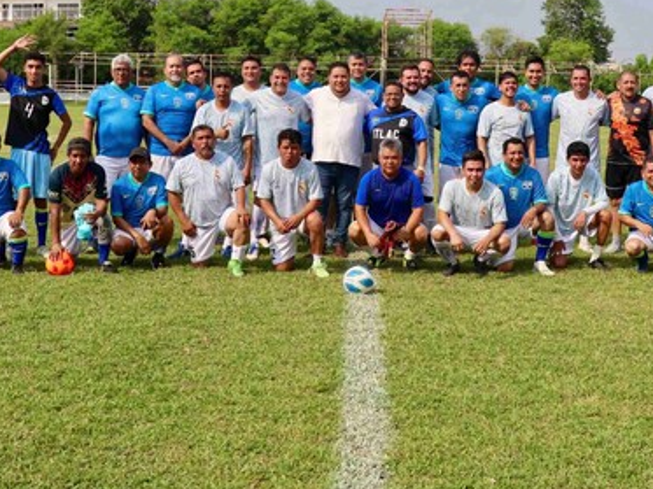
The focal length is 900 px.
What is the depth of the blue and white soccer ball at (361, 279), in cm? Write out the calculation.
Edge pixels: (342, 281), (376, 281)
Physical size ~ 23.7 cm
Size in the image = 376 - 342 = 34 px
Depth = focal length * physical size / size in the image = 900 * 23.7 / 34 = 627.4 cm
